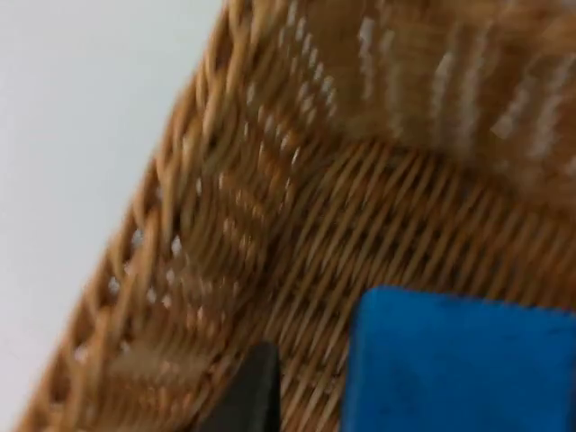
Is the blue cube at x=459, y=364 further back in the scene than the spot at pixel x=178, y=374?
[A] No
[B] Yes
A
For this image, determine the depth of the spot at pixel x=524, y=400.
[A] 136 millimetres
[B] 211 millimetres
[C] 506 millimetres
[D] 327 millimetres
A
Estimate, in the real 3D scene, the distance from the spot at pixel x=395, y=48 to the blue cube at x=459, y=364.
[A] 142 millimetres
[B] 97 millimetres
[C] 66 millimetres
B
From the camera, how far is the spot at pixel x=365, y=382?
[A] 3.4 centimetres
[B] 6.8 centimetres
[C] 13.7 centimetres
C
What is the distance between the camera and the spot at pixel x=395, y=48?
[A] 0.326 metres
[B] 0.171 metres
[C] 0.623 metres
B
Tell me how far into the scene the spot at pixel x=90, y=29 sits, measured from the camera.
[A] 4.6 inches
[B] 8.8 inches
B
